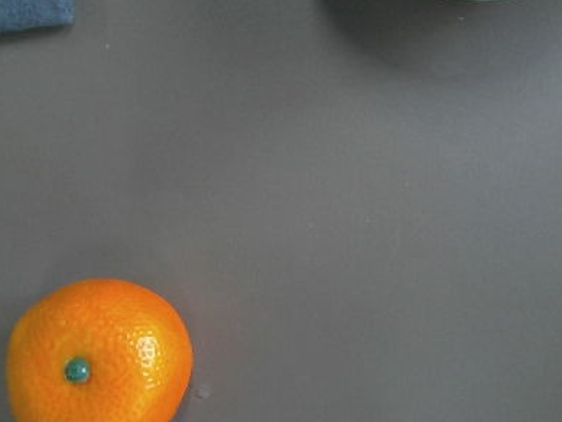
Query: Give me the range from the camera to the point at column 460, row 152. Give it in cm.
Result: Somewhere near 30.6 cm.
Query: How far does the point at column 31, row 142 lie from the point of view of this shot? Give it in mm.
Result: It's 329 mm away.
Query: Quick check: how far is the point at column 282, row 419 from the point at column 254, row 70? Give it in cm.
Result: Straight line: 16.3 cm.
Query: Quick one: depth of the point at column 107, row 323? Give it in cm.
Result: 26.0 cm from the camera.
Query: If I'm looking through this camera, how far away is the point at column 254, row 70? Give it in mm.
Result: The point at column 254, row 70 sits about 321 mm away.
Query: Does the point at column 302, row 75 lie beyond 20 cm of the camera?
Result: yes
